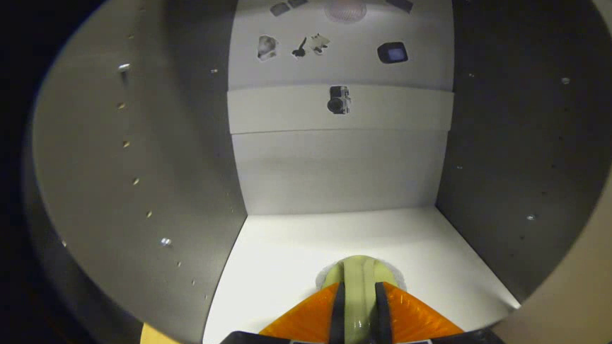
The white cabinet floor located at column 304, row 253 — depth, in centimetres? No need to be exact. 29 centimetres.
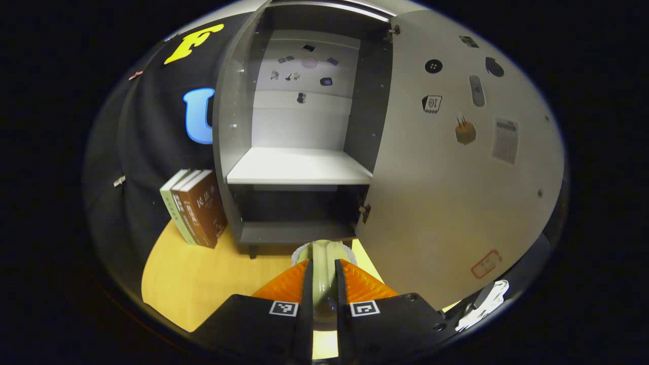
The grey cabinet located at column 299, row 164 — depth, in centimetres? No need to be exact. 42 centimetres.
